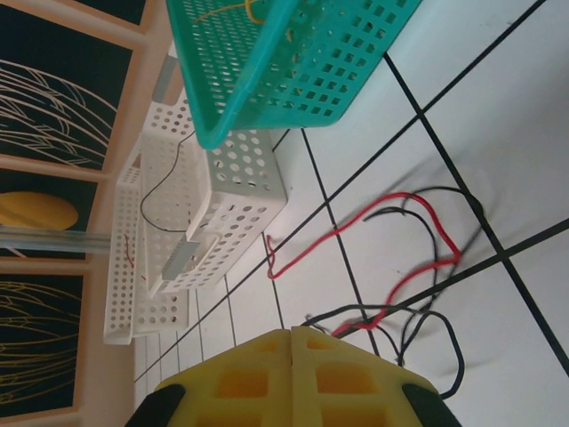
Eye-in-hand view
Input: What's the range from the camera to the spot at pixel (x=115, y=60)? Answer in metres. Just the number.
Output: 0.566
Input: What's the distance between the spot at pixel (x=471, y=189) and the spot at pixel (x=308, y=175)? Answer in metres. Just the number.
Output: 0.149
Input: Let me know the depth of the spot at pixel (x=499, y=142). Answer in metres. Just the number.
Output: 0.178
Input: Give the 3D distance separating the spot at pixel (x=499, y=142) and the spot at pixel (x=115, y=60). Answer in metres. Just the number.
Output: 0.588
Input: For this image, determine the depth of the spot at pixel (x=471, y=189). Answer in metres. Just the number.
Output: 0.188
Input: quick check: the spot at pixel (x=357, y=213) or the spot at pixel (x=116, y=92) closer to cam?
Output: spot at pixel (x=357, y=213)
